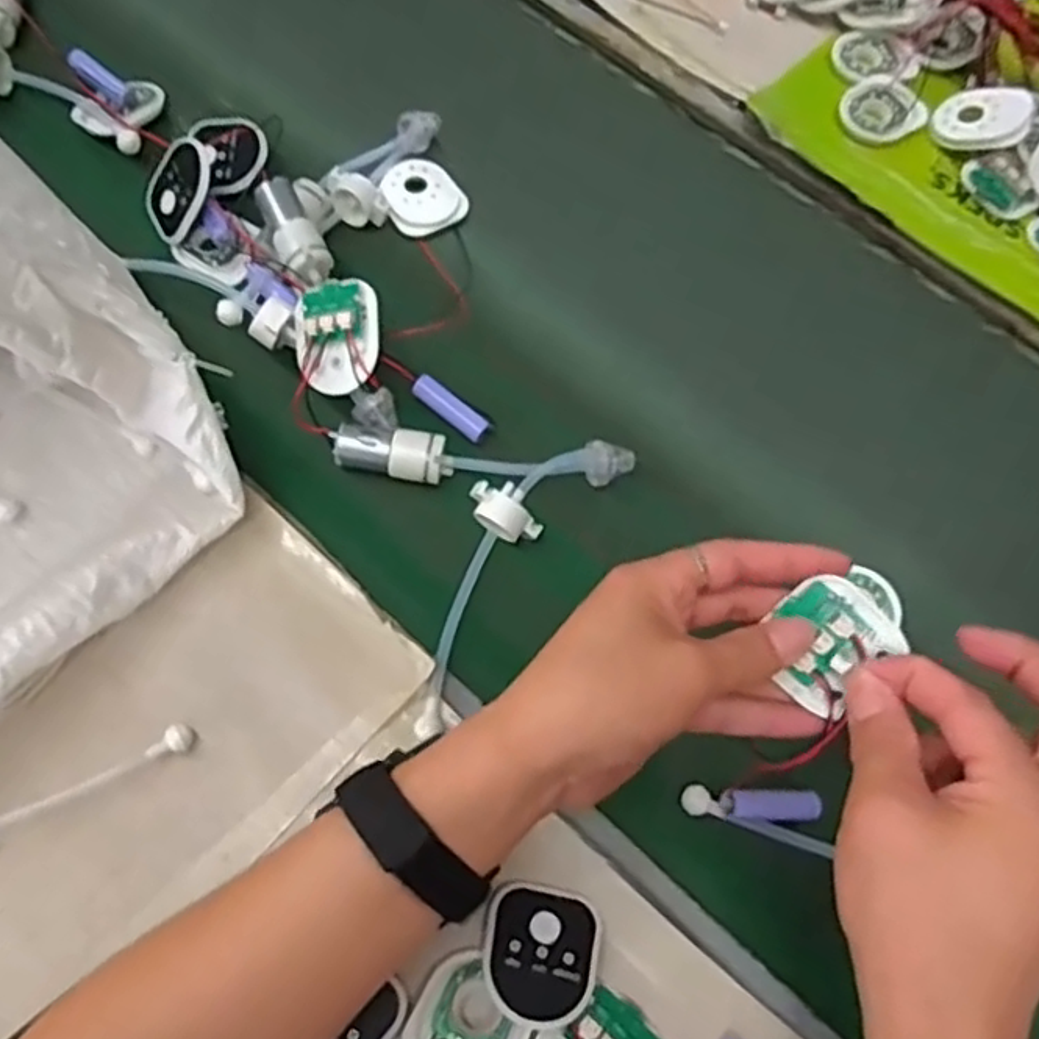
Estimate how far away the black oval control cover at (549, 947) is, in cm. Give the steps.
Edges: (539, 885), (539, 1030)
Physical size ≈ 6.3 cm
Size in the image = 1030 − 885 = 145 px
Focal length ≈ 880 px
Distance from the camera = focal length × physical size / size in the image = 880 × 6.3 / 145 = 38.2 cm
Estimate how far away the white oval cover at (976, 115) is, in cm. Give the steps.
Edges: (928, 124), (1036, 114)
Physical size ≈ 7.1 cm
Size in the image = √((1036 − 928)² + (124 − 114)²) = 108 px
Distance from the camera = focal length × physical size / size in the image = 880 × 7.1 / 108 = 57.9 cm
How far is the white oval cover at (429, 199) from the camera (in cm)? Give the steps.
Edges: (407, 159), (439, 233)
Physical size ≈ 5.2 cm
Size in the image = √((439 − 407)² + (233 − 159)²) = 81 px
Distance from the camera = focal length × physical size / size in the image = 880 × 5.2 / 81 = 56.5 cm
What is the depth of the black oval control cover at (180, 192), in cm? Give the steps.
Edges: (207, 145), (160, 239)
Physical size ≈ 6.4 cm
Size in the image = √((207 − 160)² + (239 − 145)²) = 105 px
Distance from the camera = focal length × physical size / size in the image = 880 × 6.4 / 105 = 53.6 cm
